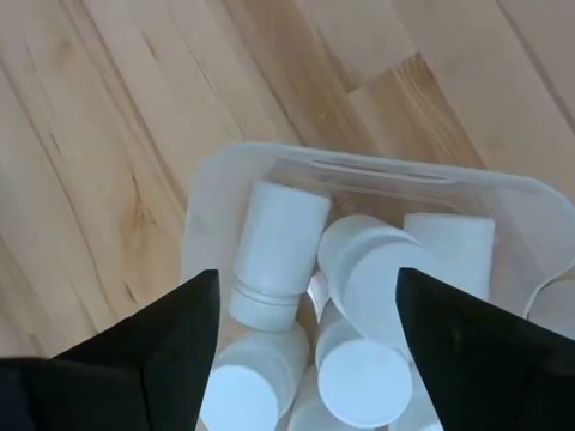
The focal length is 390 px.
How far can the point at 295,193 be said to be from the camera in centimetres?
18.0

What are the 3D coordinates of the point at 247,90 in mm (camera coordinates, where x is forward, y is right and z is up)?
(226, -24, 73)

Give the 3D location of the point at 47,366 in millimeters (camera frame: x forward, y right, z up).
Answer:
(38, -24, -15)

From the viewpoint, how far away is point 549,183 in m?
0.201

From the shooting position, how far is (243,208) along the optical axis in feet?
0.752

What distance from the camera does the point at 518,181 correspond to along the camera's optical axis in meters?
0.204

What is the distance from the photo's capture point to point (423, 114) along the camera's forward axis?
21.0 cm

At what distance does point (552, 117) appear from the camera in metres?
0.200

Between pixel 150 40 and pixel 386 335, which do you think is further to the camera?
pixel 150 40

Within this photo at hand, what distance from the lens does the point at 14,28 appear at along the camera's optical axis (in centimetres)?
24.9

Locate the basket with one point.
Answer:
[252, 180]

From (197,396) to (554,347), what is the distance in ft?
0.226

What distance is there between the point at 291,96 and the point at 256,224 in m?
0.083

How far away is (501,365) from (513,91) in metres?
0.182

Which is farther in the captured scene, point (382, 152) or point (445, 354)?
point (382, 152)

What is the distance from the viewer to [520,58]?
0.658 feet

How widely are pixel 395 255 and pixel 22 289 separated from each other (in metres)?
0.257

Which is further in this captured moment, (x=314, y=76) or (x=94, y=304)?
(x=94, y=304)
